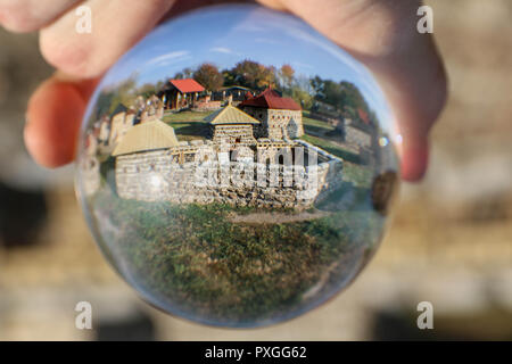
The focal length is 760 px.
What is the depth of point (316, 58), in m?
0.19
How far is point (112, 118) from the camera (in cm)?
19.7
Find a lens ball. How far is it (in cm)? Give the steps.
Pixel: (238, 166)
Edge pixels: (129, 52), (349, 282)
Size in the image = √((349 − 129)² + (282 − 52)²) = 318 px
Actual size ≈ 8.0 cm
Depth = focal length × actual size ÷ size in the image = 760 × 8.0 ÷ 318 = 19.1 cm
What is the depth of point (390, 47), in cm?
23.6
